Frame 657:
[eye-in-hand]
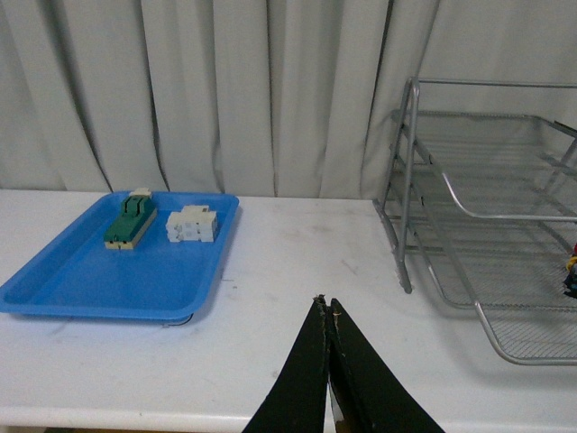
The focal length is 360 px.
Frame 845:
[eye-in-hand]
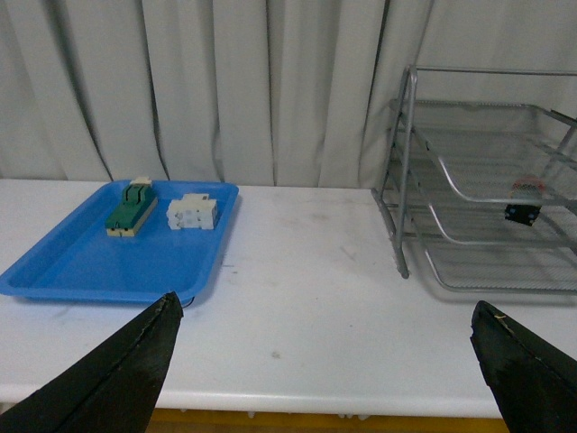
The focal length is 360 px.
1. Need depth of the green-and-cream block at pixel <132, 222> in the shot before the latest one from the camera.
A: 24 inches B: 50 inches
A
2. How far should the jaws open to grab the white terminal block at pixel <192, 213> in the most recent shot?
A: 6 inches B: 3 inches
B
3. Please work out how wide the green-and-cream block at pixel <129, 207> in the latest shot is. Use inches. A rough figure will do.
2 inches
